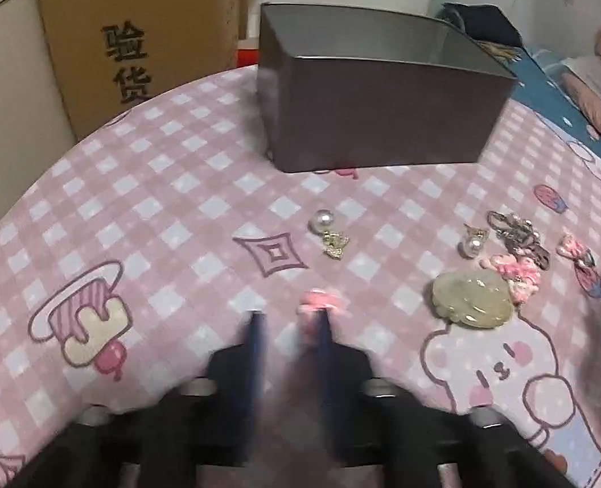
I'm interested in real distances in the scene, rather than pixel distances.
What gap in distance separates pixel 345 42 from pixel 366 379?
22.4cm

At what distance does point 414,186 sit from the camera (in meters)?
0.20

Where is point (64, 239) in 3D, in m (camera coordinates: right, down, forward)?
(-0.119, -0.001, 0.149)

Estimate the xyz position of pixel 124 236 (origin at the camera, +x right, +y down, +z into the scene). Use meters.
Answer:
(-0.084, -0.003, 0.155)

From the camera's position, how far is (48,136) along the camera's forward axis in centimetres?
71.2

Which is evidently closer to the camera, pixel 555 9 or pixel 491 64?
pixel 491 64

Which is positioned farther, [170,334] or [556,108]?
[556,108]

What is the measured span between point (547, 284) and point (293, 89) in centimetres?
17.2

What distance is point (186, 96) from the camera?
0.753 ft

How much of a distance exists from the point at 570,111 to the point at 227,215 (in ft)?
4.85

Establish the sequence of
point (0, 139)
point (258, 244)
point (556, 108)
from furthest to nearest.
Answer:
point (556, 108) > point (0, 139) > point (258, 244)

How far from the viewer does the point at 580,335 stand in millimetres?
145

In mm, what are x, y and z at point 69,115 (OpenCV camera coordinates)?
(-639, -352, 775)

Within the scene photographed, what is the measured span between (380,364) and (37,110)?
925 millimetres

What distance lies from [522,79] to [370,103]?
1372mm

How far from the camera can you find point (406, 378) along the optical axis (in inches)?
5.08

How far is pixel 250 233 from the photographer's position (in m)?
0.16

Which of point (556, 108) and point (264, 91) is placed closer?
point (264, 91)

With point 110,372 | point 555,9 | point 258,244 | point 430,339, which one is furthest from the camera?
point 555,9

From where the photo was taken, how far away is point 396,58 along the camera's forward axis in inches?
9.40

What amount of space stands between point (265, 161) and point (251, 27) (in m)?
1.19

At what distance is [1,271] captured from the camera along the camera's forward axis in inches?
5.20

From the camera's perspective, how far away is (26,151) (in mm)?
627
